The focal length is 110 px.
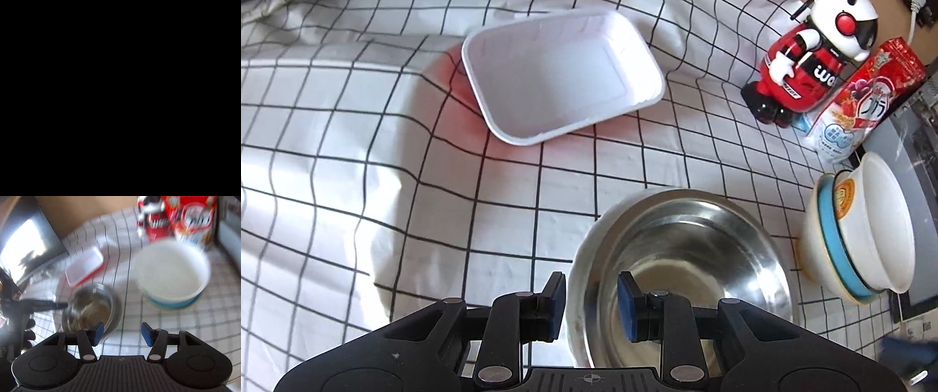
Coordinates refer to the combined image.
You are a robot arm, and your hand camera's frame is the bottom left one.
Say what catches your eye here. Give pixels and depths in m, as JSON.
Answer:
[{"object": "white bowl", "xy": [173, 271], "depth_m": 0.235}, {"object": "tray", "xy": [85, 265], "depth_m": 0.477}, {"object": "steel bowl", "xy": [91, 307], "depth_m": 0.347}]

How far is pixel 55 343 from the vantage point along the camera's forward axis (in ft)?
0.212

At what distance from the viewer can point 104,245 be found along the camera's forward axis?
446mm

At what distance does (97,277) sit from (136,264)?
0.804 feet

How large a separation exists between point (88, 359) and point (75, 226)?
21.85 inches

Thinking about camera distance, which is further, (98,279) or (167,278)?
(98,279)

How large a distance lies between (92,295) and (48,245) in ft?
1.098

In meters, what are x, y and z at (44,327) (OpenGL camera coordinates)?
(-0.352, -0.149, -0.403)

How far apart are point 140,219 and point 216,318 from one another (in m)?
0.364

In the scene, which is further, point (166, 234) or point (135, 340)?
point (166, 234)

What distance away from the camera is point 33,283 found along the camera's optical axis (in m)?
0.612

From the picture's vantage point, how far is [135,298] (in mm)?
321

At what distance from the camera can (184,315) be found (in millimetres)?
243

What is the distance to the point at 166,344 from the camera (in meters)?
0.068

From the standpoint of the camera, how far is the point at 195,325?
218 mm

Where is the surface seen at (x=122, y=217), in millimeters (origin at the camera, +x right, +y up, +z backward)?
(0, 323, -383)

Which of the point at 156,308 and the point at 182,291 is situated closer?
the point at 182,291

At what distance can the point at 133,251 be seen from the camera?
436 mm
